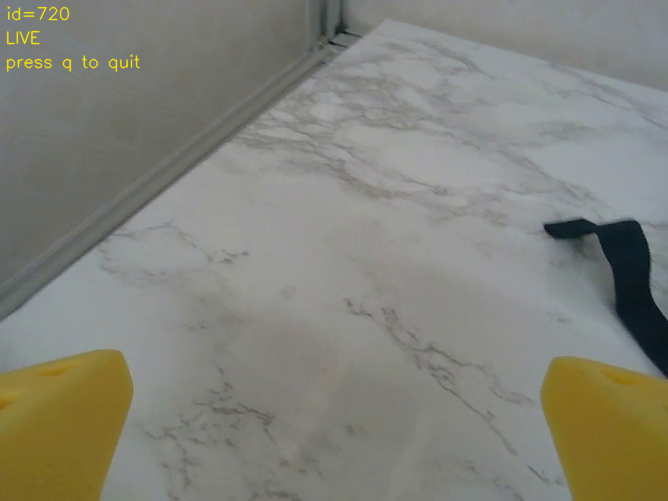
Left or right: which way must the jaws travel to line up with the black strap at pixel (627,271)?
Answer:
Right
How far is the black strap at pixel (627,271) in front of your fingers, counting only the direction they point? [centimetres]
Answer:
10.7 centimeters
